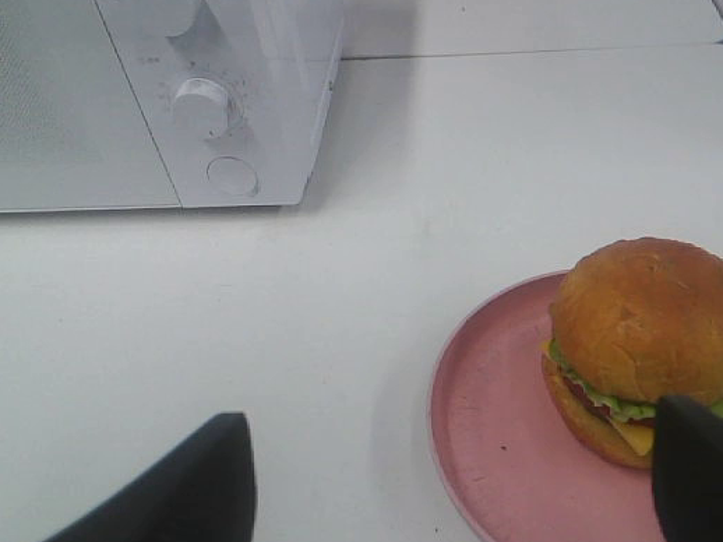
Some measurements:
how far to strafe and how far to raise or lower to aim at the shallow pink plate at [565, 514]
About 69mm to the right and 183mm down.
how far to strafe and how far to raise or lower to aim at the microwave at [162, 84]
About 173mm to the left and 23mm up.
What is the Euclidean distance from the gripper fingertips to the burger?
It measures 236mm.
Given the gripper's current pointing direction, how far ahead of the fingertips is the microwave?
365mm.
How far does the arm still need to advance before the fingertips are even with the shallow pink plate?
200mm ahead.
